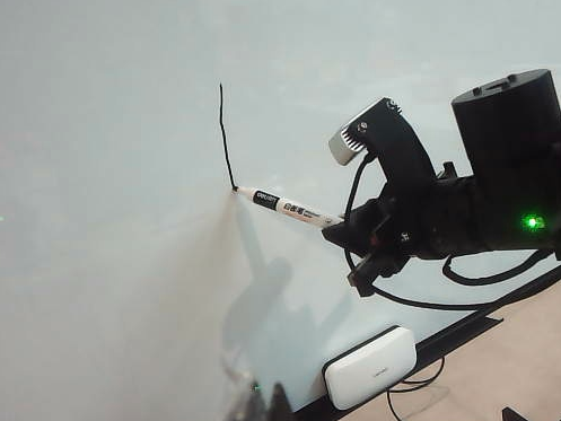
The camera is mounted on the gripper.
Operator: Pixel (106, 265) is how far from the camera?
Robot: 50 cm
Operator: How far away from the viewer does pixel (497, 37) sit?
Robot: 64 cm
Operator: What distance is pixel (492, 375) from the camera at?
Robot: 155 cm
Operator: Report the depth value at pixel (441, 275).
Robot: 70 cm
